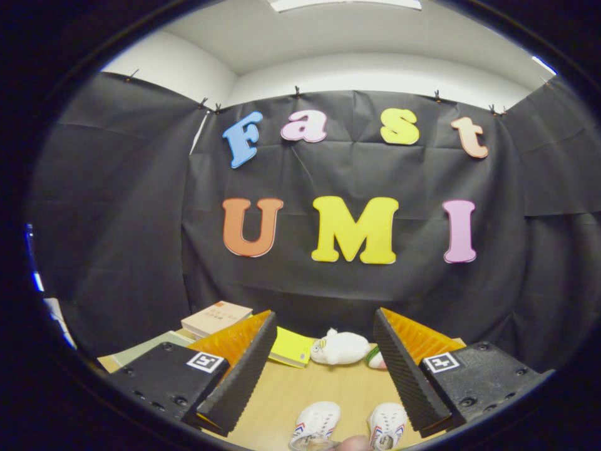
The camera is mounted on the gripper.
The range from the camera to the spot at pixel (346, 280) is 31in.
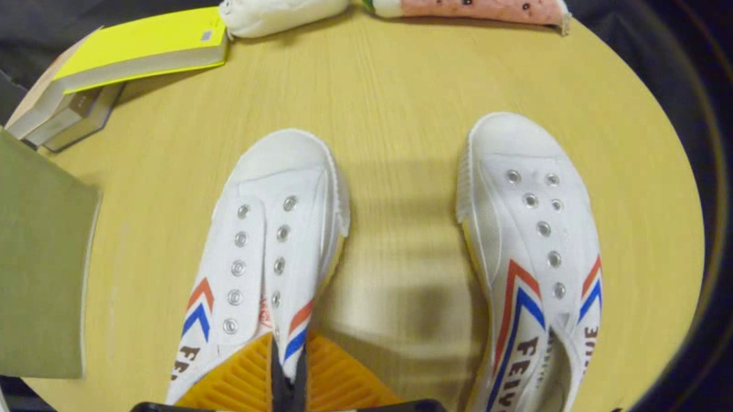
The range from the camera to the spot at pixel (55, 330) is 5in.
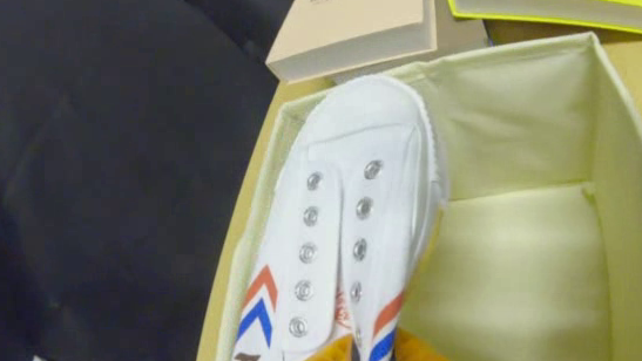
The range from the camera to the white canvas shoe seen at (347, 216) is 6in.
